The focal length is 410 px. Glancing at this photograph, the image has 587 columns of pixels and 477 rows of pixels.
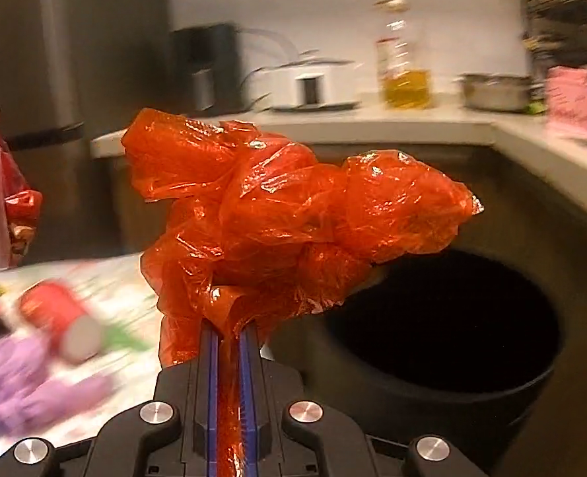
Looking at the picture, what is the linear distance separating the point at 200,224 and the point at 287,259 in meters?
0.029

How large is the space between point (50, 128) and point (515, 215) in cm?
106.5

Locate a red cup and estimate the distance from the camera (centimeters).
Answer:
[61,318], 32.9 centimeters

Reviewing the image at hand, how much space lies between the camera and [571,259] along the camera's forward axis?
0.477 meters

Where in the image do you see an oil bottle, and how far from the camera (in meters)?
[405, 67], 1.091 meters

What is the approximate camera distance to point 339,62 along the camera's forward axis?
1086 millimetres

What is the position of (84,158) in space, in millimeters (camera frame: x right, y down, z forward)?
(-534, -208, 937)

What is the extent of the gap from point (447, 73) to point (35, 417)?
1447mm

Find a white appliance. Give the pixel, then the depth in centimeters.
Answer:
(312, 83), 106.2 centimeters

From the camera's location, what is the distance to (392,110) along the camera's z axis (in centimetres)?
106.0

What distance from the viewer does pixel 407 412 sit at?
23.2cm

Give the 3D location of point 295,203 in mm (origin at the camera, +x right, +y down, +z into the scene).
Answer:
(1, -10, 117)

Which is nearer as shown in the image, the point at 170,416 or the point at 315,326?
the point at 170,416

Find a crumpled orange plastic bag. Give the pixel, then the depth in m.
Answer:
[282, 225], 0.114 m

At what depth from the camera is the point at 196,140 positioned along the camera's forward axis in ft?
0.431

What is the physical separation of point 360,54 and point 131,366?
1.267m

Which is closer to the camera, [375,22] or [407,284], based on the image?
[407,284]

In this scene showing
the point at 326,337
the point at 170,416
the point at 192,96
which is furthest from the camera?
the point at 192,96

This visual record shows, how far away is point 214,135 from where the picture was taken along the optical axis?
13.5cm

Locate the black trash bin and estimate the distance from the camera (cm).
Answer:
(441, 358), 43.4 cm

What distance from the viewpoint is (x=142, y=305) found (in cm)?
48.5

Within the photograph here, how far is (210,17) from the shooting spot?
1.325 meters

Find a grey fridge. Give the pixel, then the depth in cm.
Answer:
(18, 20), 74.2 cm
